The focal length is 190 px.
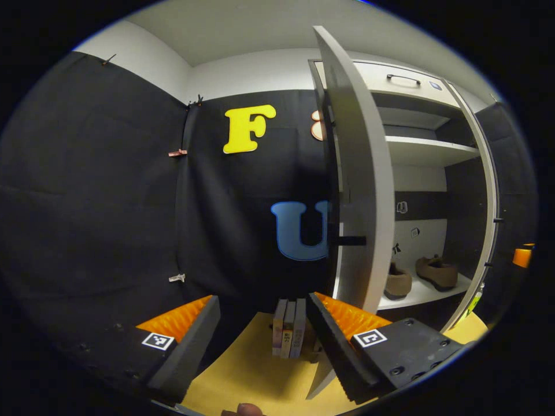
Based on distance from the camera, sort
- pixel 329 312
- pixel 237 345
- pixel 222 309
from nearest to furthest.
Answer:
pixel 329 312 → pixel 237 345 → pixel 222 309

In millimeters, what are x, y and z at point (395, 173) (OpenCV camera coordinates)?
(451, -150, 585)

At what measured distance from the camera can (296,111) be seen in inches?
35.17

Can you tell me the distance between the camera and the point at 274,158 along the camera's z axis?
0.89 meters

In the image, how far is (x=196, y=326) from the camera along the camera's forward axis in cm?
8.2

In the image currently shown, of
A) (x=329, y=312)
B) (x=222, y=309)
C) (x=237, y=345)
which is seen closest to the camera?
(x=329, y=312)

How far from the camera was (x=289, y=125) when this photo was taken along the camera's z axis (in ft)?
2.93

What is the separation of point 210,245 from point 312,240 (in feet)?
1.70

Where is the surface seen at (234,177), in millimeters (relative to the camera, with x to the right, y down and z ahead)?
(-215, -174, 898)

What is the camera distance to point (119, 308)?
39.1 centimetres

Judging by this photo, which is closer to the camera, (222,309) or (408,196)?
(408,196)

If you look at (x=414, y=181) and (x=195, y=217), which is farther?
(x=195, y=217)

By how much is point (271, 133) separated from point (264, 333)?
113.1cm

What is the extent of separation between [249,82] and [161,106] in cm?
57.9

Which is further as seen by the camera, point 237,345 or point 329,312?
point 237,345

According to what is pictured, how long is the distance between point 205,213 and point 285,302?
61.5cm

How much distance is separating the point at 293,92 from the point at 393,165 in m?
0.75

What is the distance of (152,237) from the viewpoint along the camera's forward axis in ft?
2.13

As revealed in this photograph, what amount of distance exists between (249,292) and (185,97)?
1.45 meters

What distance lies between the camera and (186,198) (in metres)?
0.85

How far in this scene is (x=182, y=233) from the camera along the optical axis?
82.7cm

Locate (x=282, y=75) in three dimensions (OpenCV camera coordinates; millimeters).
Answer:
(60, -990, 917)

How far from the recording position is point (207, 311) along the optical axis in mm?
105
